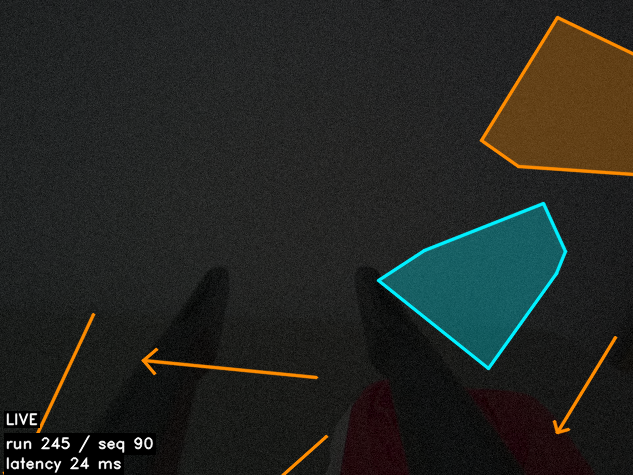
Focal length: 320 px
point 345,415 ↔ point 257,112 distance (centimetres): 42
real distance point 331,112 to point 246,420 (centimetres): 44
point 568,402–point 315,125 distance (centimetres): 51
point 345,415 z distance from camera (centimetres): 32
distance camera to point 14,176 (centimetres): 45
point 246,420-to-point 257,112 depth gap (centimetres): 21
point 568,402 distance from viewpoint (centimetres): 41
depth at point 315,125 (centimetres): 53
